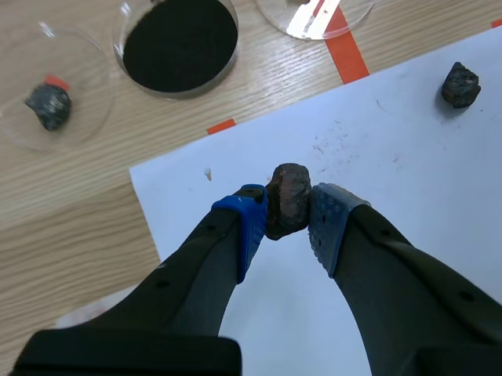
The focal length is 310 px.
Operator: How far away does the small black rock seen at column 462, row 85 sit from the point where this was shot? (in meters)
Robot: Roughly 0.193 meters.
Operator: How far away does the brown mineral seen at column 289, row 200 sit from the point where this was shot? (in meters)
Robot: Roughly 0.147 meters.
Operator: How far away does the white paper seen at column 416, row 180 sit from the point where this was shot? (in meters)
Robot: Roughly 0.205 meters.
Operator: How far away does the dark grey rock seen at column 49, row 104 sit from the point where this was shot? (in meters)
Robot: Roughly 0.196 meters.
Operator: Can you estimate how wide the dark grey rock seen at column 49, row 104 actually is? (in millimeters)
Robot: Something like 23 millimeters.
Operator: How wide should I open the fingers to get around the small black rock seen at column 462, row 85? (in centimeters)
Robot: Somewhere near 2.3 centimeters.
